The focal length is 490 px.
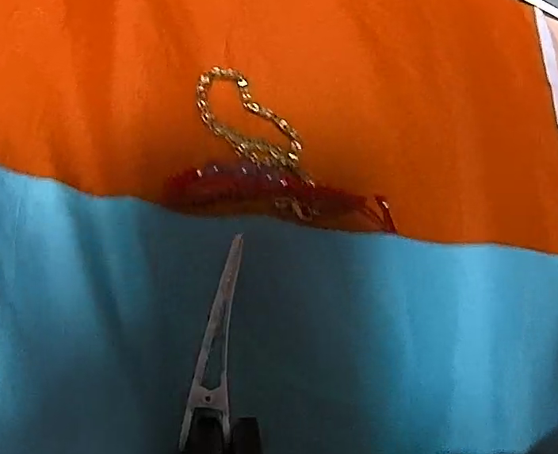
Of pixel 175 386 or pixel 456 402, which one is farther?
pixel 456 402

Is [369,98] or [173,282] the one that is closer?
[173,282]

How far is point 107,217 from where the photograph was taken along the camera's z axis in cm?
12.4

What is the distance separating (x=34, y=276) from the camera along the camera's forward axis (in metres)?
0.10

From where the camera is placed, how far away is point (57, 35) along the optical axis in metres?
0.15

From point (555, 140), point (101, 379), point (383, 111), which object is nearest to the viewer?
point (101, 379)

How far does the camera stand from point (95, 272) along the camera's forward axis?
11.3 centimetres

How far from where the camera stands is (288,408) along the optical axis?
0.12m

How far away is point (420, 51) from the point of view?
188 mm

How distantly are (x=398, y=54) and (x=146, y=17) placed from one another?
3.82 inches

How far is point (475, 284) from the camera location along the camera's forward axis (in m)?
0.16

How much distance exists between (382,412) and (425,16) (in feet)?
0.54

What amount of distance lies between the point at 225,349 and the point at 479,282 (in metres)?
0.10

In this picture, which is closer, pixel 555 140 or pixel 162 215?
pixel 162 215

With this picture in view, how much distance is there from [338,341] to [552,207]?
0.12m

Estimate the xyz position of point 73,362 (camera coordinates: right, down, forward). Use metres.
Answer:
(-0.045, 0.029, 0.097)

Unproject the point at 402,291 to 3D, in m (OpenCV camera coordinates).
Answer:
(0.039, 0.019, 0.148)

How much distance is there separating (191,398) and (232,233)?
50 millimetres

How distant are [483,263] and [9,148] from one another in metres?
0.16

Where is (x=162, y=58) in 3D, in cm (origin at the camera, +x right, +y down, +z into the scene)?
(-3.8, -5.9, 15.7)

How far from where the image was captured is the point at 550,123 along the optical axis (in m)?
0.20

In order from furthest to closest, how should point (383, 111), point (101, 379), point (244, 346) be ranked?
point (383, 111) → point (244, 346) → point (101, 379)

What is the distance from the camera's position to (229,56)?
6.54 inches
